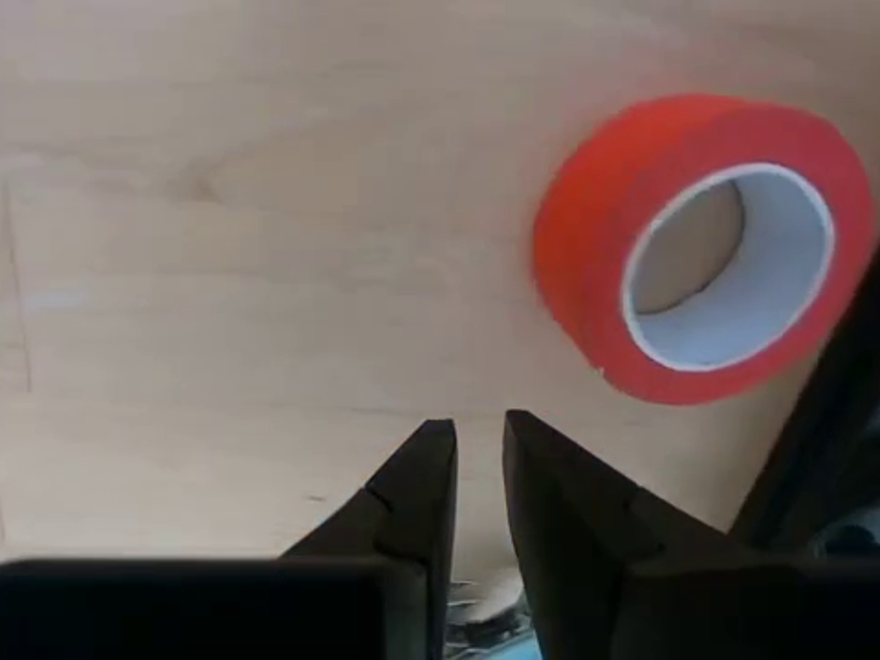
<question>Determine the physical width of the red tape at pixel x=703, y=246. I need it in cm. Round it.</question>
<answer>6 centimeters</answer>
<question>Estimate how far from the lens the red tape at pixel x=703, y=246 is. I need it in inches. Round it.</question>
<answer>6 inches</answer>
